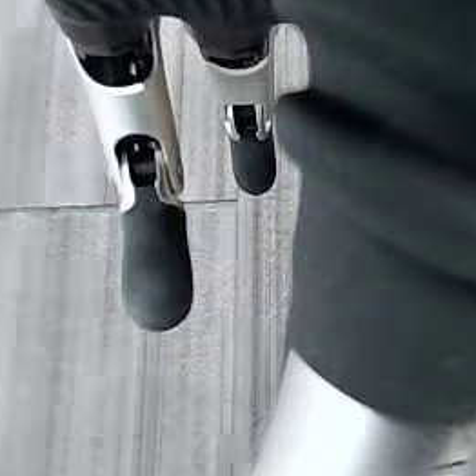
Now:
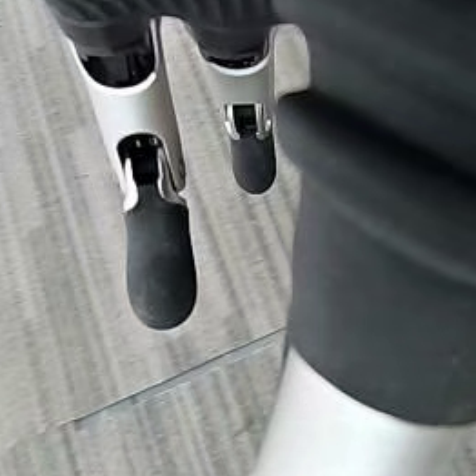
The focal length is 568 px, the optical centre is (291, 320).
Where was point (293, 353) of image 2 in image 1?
on the gripper
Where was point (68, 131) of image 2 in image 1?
out of view
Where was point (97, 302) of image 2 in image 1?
[55, 117]
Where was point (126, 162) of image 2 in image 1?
on the gripper
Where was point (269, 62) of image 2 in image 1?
on the gripper
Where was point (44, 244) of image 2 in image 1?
[27, 49]
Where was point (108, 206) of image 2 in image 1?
hidden
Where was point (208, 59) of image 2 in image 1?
on the gripper
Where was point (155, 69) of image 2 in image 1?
on the gripper
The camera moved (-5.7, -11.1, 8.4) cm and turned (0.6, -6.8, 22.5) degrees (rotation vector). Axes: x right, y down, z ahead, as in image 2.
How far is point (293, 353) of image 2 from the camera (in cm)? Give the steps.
In image 1: it moves with the camera, so can't triangulate
Estimated depth ≈ 6.7 cm
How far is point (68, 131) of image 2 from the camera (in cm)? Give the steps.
In image 1: out of view, so can't triangulate
Estimated depth ≈ 72.9 cm
